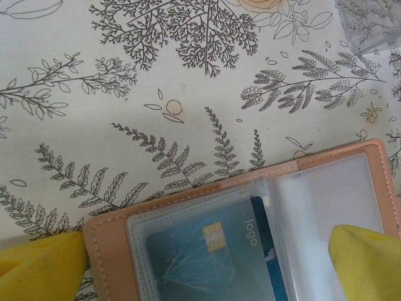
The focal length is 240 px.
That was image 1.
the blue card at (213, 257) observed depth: 111 mm
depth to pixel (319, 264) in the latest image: 126 mm
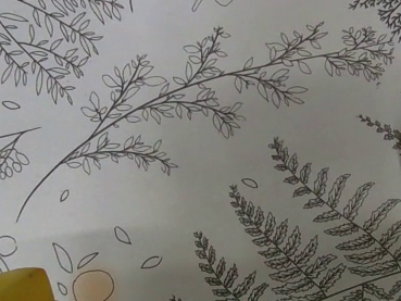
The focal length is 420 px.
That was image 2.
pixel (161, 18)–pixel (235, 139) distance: 46 mm
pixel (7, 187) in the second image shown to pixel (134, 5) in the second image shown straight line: 70 mm
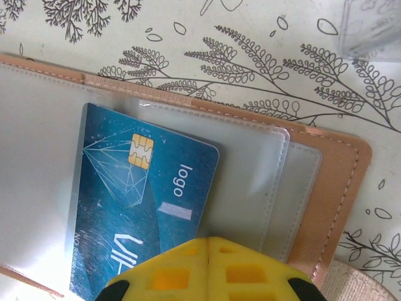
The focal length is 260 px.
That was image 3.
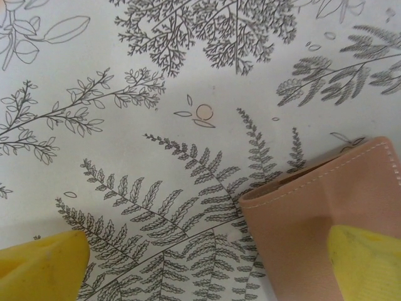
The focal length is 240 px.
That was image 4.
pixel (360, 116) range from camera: 119 mm
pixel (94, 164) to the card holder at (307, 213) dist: 93 mm
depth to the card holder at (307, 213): 102 mm
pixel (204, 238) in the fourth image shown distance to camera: 111 mm
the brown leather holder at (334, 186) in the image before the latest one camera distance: 82 mm
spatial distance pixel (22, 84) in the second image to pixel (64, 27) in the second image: 23 mm
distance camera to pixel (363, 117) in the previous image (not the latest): 77 mm
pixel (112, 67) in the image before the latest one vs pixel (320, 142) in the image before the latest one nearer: Pixel (320, 142) in the image before the latest one
